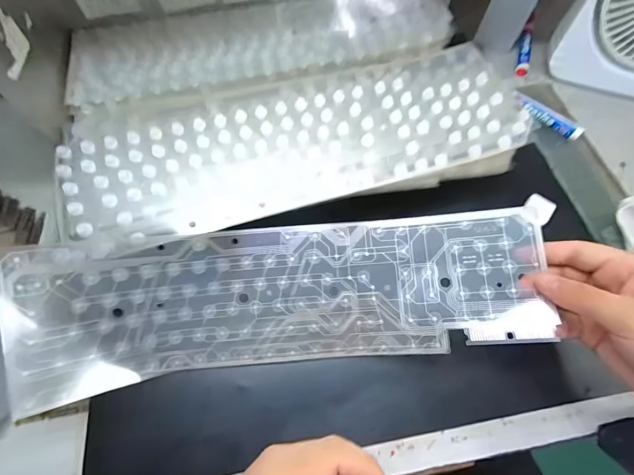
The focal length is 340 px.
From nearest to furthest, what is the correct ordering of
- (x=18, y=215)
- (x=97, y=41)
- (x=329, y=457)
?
(x=329, y=457) < (x=18, y=215) < (x=97, y=41)

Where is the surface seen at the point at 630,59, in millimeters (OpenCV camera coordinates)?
(379, -216, 408)

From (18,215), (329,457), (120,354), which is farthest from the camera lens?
(18,215)

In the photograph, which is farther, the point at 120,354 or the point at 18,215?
the point at 18,215

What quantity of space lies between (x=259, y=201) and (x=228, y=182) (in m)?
0.032

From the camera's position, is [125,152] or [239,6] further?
[239,6]

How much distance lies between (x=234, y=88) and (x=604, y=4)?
42.0 centimetres

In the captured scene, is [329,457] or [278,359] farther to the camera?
[278,359]

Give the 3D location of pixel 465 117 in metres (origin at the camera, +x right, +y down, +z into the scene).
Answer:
(0.138, -0.112, 0.315)

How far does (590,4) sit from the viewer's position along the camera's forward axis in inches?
15.14

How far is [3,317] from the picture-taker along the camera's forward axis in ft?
0.725

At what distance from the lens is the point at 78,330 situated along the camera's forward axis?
0.247 metres

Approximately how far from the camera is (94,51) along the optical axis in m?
0.366

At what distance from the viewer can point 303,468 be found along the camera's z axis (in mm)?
185

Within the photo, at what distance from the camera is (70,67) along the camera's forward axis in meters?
0.353

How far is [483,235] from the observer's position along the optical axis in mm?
277

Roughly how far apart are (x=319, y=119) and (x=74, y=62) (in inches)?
10.74

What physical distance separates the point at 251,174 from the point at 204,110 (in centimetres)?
8.8

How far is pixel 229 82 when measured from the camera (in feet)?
1.140

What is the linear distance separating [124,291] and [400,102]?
29.2 centimetres

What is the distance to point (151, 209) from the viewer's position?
271 mm

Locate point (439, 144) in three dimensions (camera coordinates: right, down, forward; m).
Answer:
(0.111, -0.084, 0.305)

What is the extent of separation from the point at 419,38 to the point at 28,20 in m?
0.385
